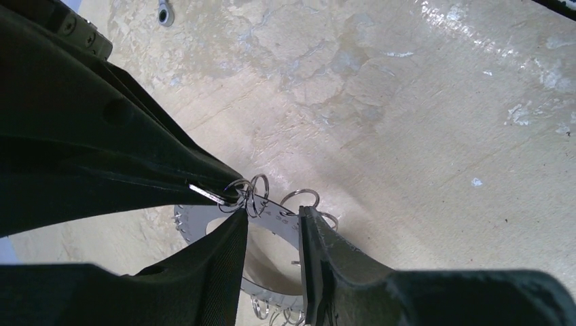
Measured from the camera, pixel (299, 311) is 23.7cm away.
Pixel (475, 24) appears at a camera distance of 18.0cm.
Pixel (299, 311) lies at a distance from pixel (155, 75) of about 29.4cm.
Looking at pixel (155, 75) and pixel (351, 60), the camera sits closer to pixel (351, 60).
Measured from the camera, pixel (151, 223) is 34.0cm away.
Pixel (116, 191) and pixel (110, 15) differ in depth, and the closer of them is pixel (116, 191).
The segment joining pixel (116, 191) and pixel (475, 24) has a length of 21.4cm.
